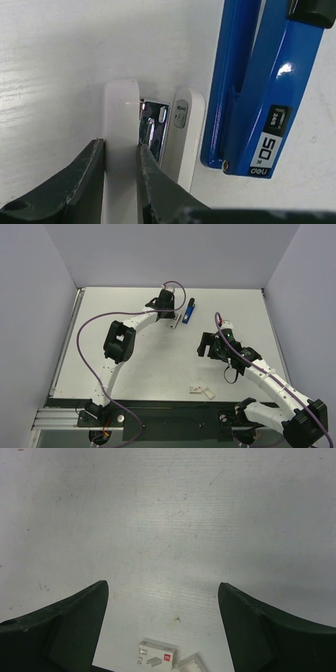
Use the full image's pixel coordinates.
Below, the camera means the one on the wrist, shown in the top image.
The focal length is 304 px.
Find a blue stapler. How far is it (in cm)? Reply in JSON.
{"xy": [254, 80], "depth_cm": 15.1}
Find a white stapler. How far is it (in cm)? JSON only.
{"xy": [120, 99], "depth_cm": 13.9}
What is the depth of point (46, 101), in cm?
16.2
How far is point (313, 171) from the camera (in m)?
0.21
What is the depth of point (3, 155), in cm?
16.0
